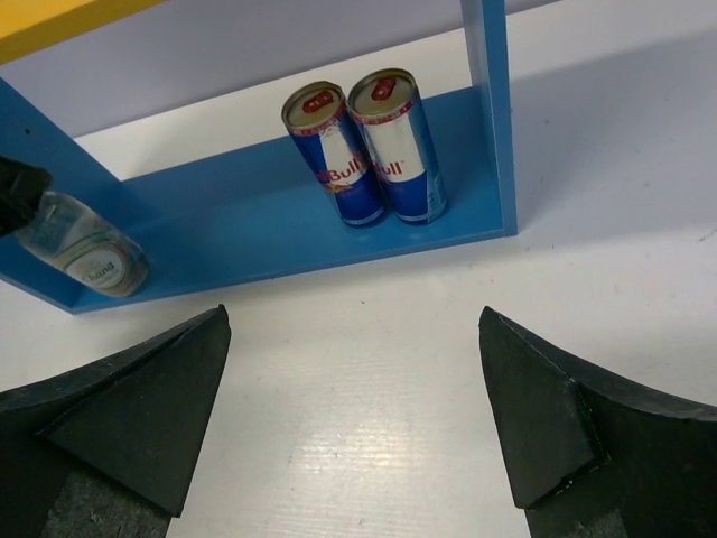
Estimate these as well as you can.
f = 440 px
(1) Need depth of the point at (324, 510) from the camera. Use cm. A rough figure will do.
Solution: 32 cm.
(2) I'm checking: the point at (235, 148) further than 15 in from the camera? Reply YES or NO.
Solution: YES.
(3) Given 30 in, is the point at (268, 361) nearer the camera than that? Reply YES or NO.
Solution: YES.
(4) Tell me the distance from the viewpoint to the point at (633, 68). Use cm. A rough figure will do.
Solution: 44 cm.
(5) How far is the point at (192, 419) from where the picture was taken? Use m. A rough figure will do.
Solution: 0.12 m.
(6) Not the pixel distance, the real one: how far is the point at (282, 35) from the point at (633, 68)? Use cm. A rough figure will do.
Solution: 43 cm.
